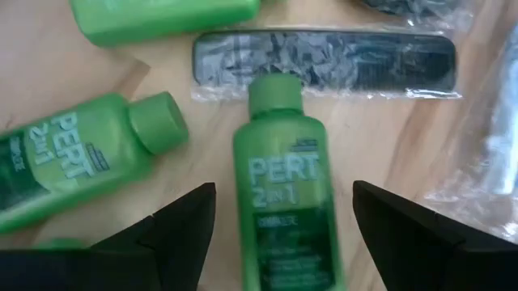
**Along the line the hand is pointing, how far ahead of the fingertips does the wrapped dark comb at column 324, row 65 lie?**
4.2 centimetres

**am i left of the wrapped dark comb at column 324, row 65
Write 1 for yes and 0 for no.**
1

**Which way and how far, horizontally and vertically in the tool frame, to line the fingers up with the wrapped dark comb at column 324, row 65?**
right 2.0 centimetres, then up 4.8 centimetres

